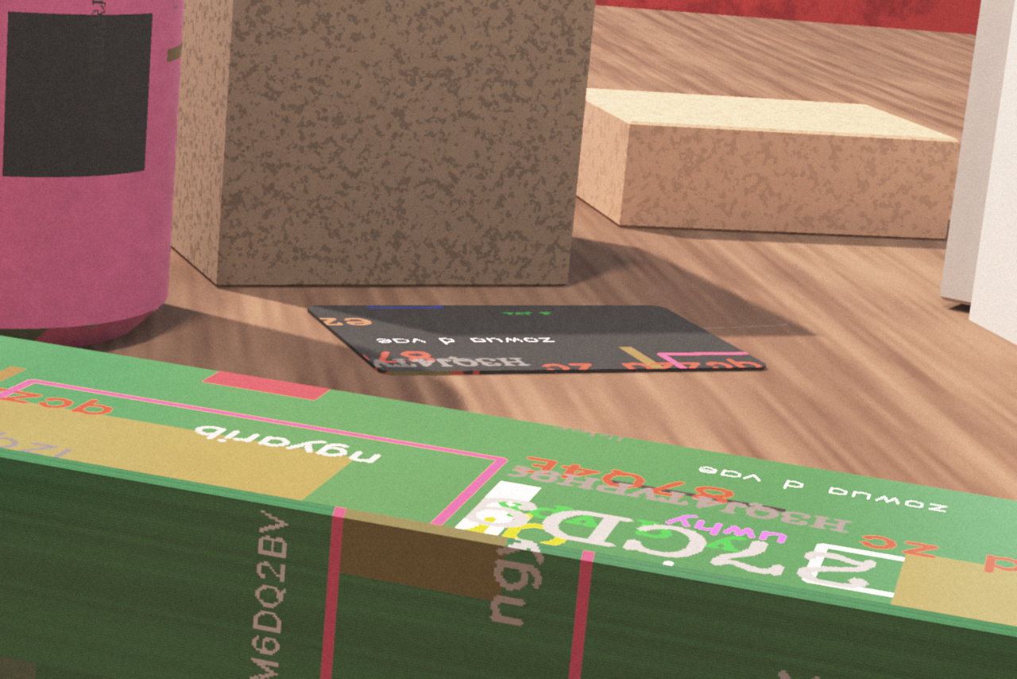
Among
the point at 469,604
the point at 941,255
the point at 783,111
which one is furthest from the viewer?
the point at 783,111

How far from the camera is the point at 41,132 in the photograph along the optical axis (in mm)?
401

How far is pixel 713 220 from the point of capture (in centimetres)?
60.4

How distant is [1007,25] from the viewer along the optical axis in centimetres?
51.3

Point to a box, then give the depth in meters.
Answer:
(763,166), 0.604 meters

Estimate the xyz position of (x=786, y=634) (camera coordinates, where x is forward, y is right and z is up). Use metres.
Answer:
(0.223, 0.029, -0.030)

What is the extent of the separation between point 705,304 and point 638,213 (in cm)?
9.1

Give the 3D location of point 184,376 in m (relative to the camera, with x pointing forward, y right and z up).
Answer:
(0.279, -0.042, -0.005)

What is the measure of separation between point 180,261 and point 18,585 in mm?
265

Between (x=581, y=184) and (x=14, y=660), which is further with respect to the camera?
(x=581, y=184)

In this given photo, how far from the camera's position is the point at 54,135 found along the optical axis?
0.402 metres

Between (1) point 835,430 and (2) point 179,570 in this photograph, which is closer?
(2) point 179,570

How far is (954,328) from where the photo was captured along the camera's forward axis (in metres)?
0.511

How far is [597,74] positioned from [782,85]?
8.7 cm

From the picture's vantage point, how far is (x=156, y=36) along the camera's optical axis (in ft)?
1.363

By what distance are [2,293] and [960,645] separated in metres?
0.238

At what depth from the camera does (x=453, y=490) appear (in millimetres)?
243

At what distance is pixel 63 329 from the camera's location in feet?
1.357
